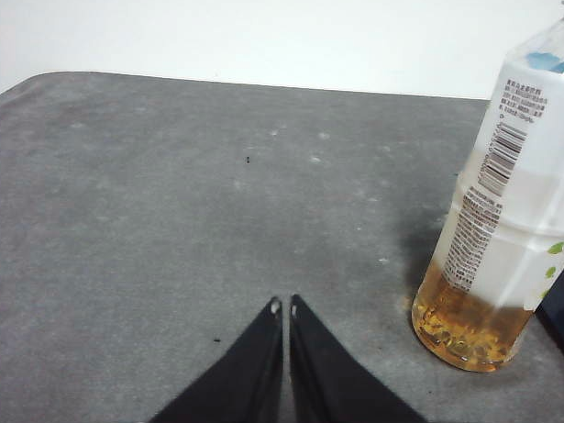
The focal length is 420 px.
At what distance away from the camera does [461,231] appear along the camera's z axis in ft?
0.712

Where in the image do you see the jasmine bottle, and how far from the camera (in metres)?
(499, 218), 0.197 metres

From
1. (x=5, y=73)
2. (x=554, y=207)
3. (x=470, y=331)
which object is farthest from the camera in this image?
(x=5, y=73)

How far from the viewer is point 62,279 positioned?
11.50 inches

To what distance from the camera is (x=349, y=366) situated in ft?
0.269

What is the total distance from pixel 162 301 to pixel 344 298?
12.5 cm

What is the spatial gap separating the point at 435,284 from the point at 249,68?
1.766ft

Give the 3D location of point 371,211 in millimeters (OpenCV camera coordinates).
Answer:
(85, 0, 393)

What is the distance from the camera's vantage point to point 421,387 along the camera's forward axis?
239mm

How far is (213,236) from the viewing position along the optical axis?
1.130 feet

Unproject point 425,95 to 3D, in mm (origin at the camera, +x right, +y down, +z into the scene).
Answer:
(247, -198, 712)

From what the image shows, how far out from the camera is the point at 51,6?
24.78 inches

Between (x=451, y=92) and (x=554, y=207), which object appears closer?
(x=554, y=207)

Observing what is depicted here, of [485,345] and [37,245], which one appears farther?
[37,245]

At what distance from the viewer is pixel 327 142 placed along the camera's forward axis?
52.1 centimetres

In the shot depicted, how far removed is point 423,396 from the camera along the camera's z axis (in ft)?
0.768

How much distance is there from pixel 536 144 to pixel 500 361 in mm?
138

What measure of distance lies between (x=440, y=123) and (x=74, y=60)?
0.579 m
